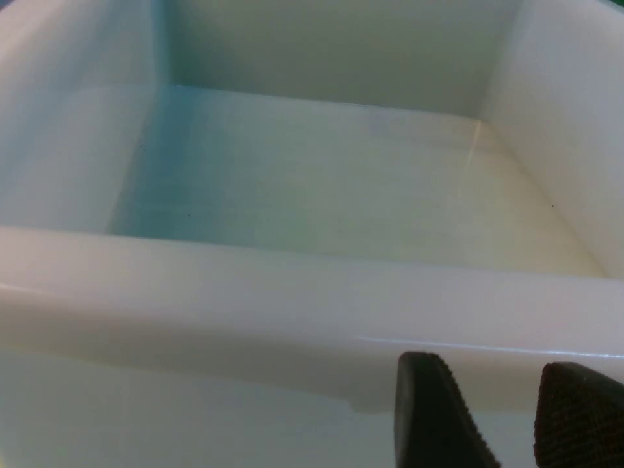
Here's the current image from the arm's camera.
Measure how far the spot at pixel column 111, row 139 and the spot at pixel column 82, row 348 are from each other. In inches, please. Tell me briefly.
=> Around 11.1 inches, point to point.
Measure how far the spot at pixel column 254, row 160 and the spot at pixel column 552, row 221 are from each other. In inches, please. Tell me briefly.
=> Around 9.3 inches, point to point.
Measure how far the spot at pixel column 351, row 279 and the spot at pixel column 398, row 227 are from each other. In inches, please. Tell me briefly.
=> Around 11.7 inches, point to point.
